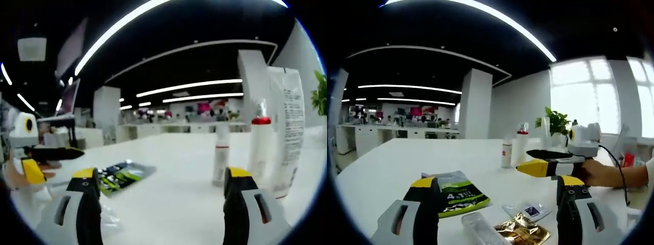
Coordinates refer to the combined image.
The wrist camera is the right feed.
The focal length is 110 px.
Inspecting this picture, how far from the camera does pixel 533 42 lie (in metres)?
1.445

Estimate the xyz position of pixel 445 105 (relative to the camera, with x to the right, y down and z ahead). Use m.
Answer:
(-2.283, -1.069, 4.470)

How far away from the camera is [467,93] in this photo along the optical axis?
279.5cm

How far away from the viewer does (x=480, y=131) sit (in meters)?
2.916

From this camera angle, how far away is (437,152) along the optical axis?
441mm

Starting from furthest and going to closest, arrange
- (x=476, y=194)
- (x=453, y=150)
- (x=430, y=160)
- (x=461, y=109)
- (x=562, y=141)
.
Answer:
(x=461, y=109) → (x=562, y=141) → (x=453, y=150) → (x=430, y=160) → (x=476, y=194)

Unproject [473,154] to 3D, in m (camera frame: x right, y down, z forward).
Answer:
(-0.102, 0.120, 0.496)

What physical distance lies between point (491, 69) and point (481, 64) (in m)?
0.395

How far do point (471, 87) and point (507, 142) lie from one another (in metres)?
2.746

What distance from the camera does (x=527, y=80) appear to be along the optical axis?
2776 mm

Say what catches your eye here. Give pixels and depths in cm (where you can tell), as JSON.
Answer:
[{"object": "small sachet", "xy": [529, 210], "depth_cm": 14.0}, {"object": "gold sachet", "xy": [524, 232]}, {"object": "clear pack", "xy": [480, 230]}, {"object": "green pouch", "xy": [457, 194], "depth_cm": 17.2}]

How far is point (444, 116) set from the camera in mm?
4420

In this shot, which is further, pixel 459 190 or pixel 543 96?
pixel 543 96

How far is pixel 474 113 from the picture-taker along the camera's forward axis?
9.224 feet

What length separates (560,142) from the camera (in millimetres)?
844

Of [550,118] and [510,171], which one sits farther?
[550,118]

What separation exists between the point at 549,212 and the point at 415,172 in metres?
0.323

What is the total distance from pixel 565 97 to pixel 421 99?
5.239m
